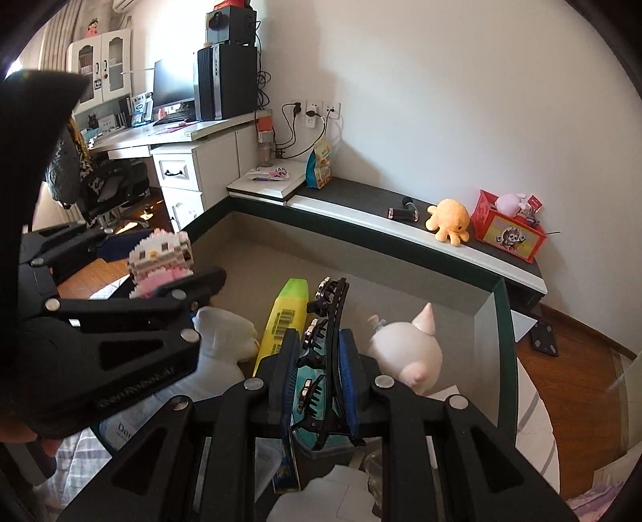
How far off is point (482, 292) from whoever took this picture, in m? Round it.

Approximately 0.19 meters.

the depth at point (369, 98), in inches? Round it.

Depth: 34 inches.

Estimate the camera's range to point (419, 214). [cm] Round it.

It's about 95 centimeters away.

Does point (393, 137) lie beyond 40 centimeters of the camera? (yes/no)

yes

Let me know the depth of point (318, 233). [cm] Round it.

22 centimeters, roughly.

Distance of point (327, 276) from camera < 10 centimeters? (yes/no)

no

